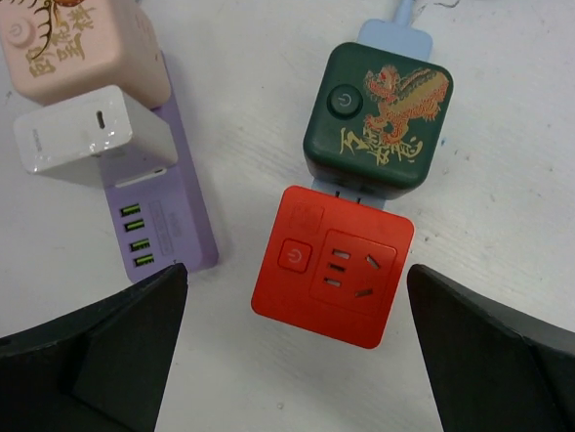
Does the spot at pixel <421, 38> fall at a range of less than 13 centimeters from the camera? No
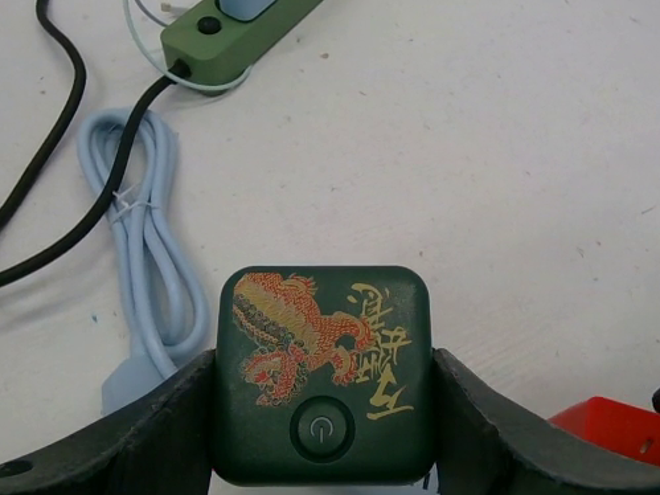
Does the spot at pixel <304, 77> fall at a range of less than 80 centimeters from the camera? Yes
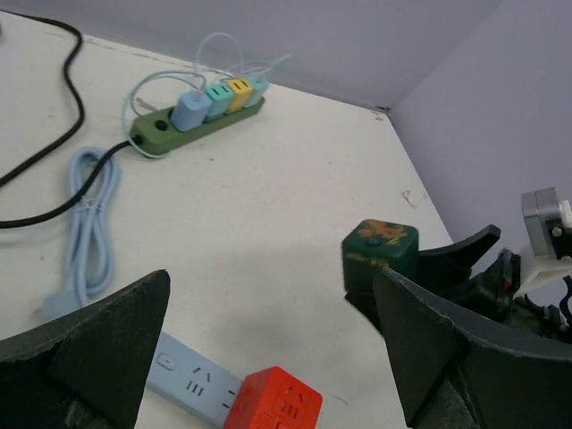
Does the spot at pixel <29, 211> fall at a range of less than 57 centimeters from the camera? Yes
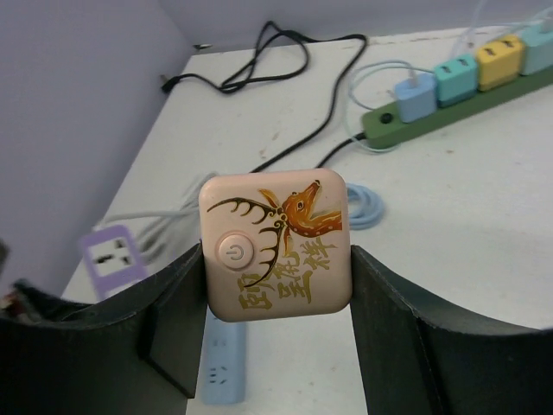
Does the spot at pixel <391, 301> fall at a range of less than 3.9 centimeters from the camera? No
